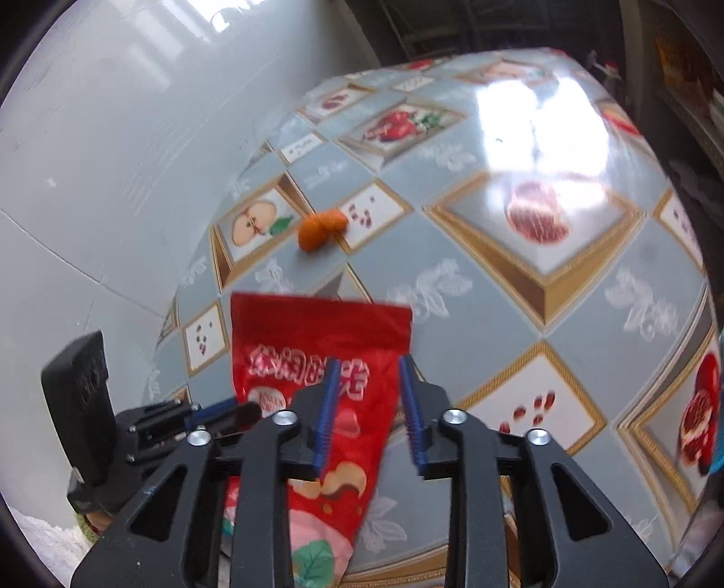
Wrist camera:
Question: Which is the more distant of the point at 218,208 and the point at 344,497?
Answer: The point at 218,208

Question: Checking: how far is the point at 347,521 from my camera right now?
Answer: 128 millimetres

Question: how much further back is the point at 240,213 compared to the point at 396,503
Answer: 191 millimetres

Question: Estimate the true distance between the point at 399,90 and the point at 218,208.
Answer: 327 millimetres

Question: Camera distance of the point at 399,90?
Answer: 337 millimetres

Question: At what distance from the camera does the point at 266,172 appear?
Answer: 346 millimetres

